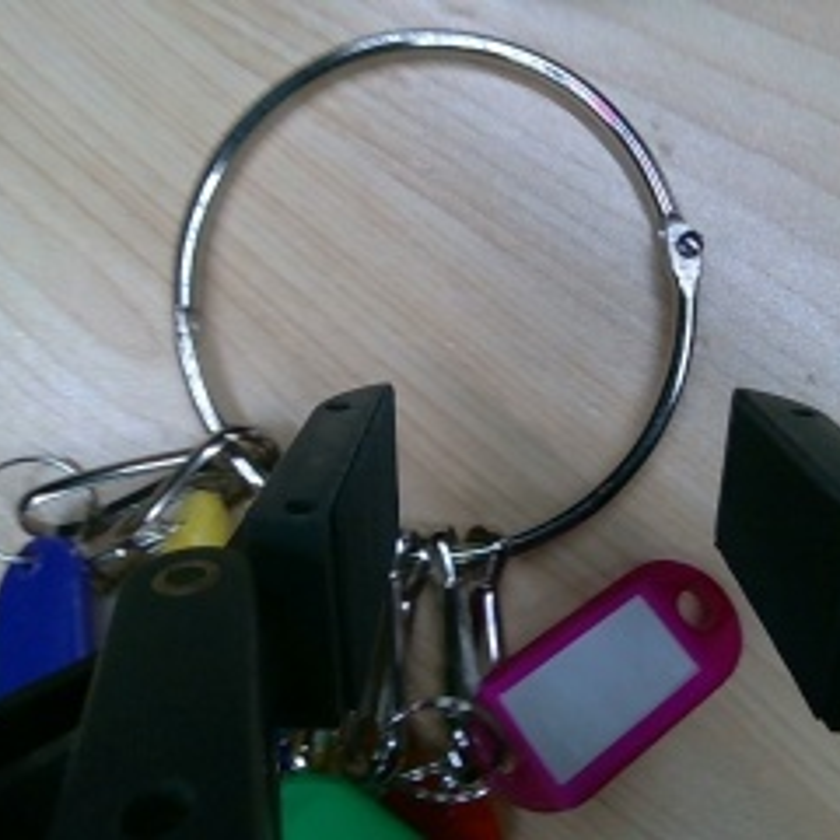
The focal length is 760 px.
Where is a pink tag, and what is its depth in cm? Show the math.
Location: (586, 698)
Opposite edges: (493, 773), (719, 585)
Span in pixels = √((719 − 493)² + (773 − 585)²) = 294 px
Real span ≈ 4.6 cm
Depth = focal length × real span ÷ span in pixels = 760 × 4.6 ÷ 294 = 11.9 cm
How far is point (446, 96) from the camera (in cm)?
12.9
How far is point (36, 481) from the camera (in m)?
0.126
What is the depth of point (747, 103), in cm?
12.9
